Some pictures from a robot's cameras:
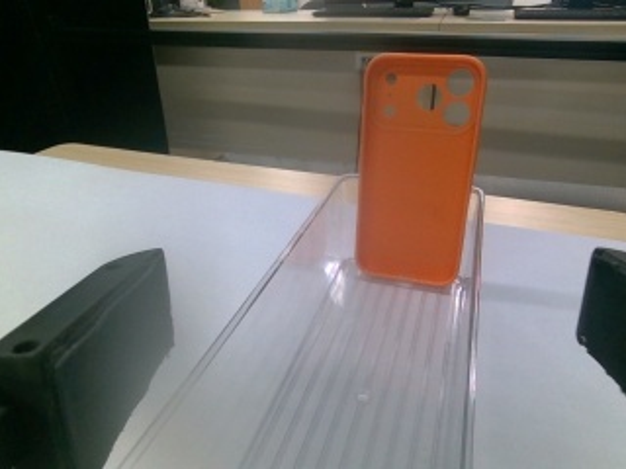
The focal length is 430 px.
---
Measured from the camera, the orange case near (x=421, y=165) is 11.0 inches away.
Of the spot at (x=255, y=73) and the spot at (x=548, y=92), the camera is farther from the spot at (x=255, y=73).
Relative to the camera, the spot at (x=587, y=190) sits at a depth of 55.5 inches.
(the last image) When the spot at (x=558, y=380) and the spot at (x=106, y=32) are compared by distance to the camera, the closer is the spot at (x=558, y=380).
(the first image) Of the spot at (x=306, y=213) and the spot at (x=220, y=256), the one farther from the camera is the spot at (x=306, y=213).
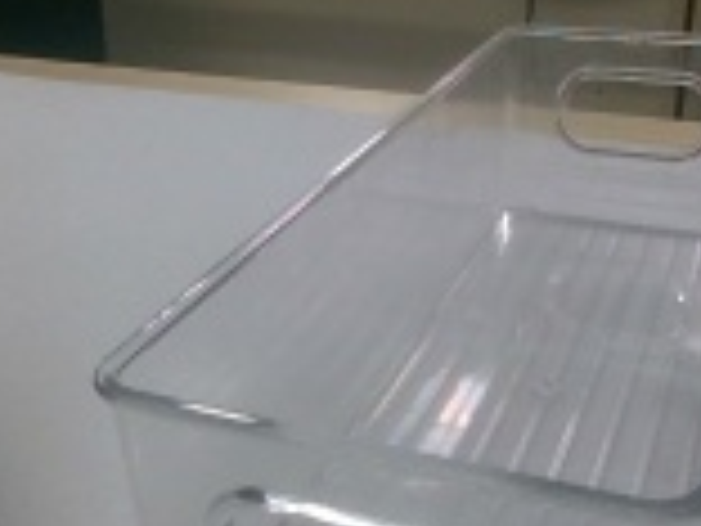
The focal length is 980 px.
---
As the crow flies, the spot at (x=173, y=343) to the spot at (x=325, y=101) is 17.6 inches.
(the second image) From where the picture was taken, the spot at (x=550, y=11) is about 60.7 inches away.
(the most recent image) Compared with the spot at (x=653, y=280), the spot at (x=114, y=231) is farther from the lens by 2.5 inches.
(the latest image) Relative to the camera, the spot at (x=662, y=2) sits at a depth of 58.3 inches.
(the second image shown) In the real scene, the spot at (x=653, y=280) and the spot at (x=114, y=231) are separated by 8.2 inches, point to point.
